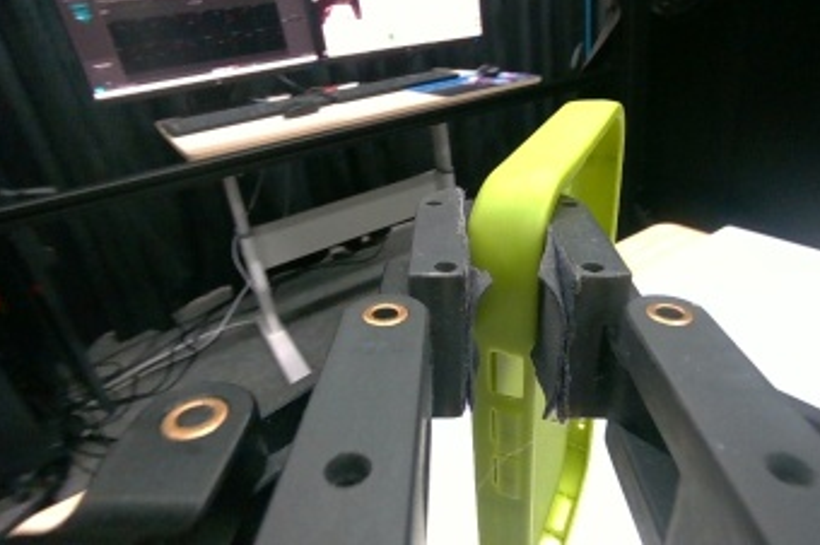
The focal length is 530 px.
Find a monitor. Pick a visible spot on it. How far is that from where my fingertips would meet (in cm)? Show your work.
Where the fingertips would meet: at (509, 265), depth ~ 11.2 cm
Monitor: at (174, 27), depth ~ 138.7 cm
Forward = object depth - fingertip depth = 138.7 - 11.2 = 127.5 cm
Right of the fingertips ~ -77.9 cm
Down from the fingertips ~ -61.3 cm
Straight-line distance = sqrt(forward**2 + right**2 + down**2) = sqrt(127.5**2 + (-77.9)**2 + (-61.3)**2) = 161.5 cm
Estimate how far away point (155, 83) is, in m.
1.40
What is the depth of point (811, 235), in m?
1.27
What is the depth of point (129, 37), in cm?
133.6
